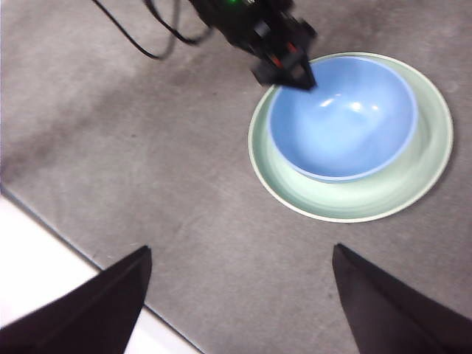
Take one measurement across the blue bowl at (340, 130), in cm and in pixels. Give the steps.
Physical span ≈ 13.4 cm
Edge pixels: (288, 162), (399, 75)
Apparent span = √((399 - 288)² + (162 - 75)²) = 141 px
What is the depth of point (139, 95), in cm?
47.4
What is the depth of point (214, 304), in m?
0.337
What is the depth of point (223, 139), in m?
0.411
